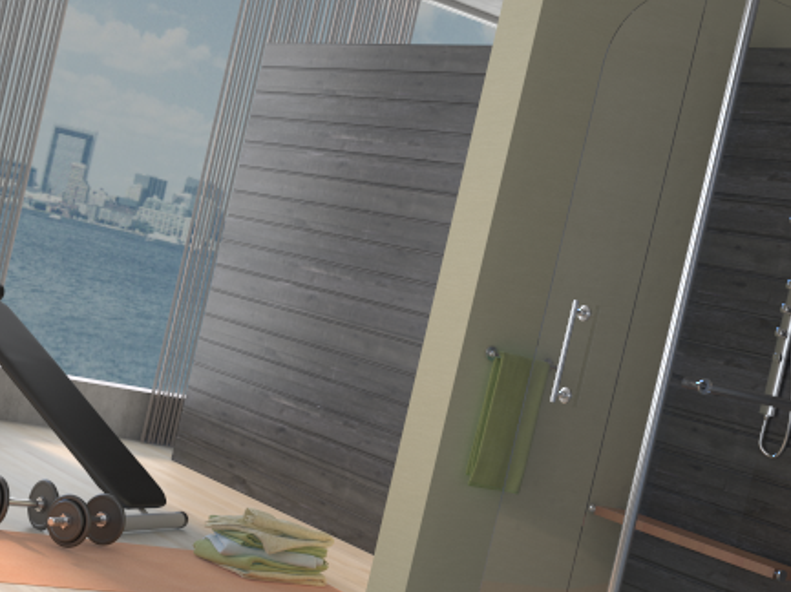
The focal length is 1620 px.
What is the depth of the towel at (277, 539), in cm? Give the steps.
Endpoints: (221, 515), (323, 557)
True size ≈ 39.3 cm
Size in the image = √((323 − 221)² + (557 − 515)²) = 110 px
Depth = focal length × true size / size in the image = 1620 × 39.3 / 110 = 578.8 cm
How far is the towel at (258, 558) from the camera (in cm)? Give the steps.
Endpoints: (193, 547), (323, 574)
True size ≈ 47.1 cm
Size in the image = √((323 − 193)² + (574 − 547)²) = 133 px
Depth = focal length × true size / size in the image = 1620 × 47.1 / 133 = 573.7 cm
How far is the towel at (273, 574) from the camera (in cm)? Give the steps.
Endpoints: (206, 561), (324, 574)
True size ≈ 42.0 cm
Size in the image = √((324 − 206)² + (574 − 561)²) = 119 px
Depth = focal length × true size / size in the image = 1620 × 42.0 / 119 = 571.8 cm
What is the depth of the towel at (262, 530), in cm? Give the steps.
Endpoints: (209, 516), (326, 554)
True size ≈ 43.8 cm
Size in the image = √((326 − 209)² + (554 − 516)²) = 123 px
Depth = focal length × true size / size in the image = 1620 × 43.8 / 123 = 576.9 cm
